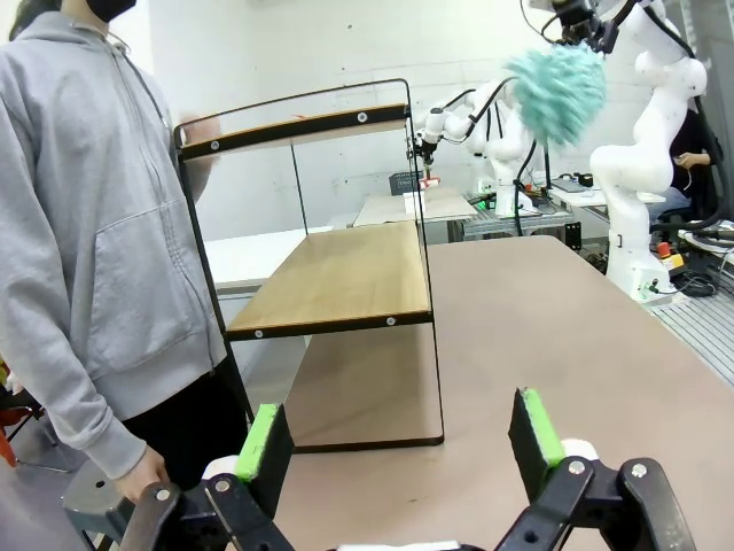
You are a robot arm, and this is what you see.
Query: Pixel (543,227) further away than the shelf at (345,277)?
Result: Yes.
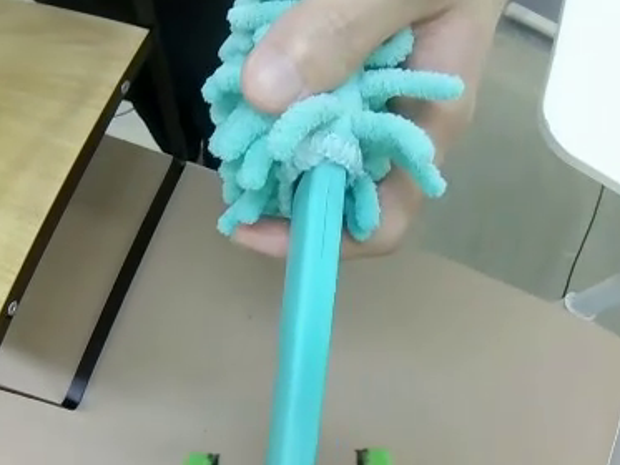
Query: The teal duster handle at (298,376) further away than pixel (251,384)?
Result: No.
